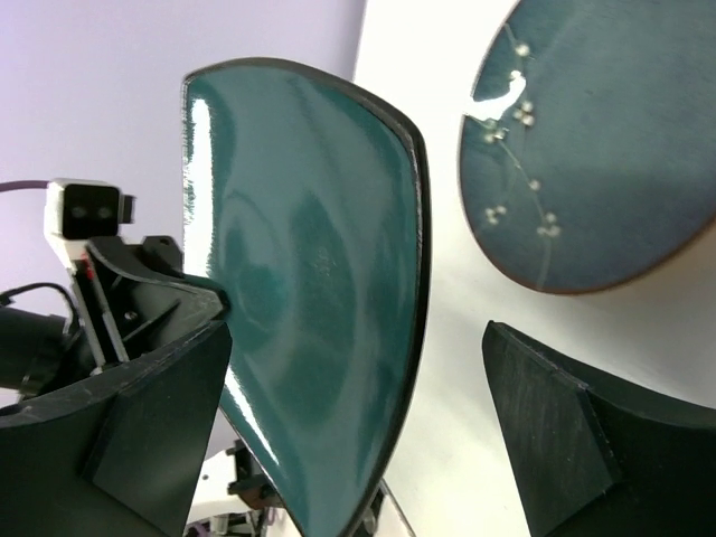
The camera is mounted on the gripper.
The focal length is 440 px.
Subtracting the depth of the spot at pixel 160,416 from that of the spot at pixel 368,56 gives 0.534m.
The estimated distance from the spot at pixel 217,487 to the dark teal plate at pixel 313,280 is 0.446m.
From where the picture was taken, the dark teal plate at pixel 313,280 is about 0.163m away.
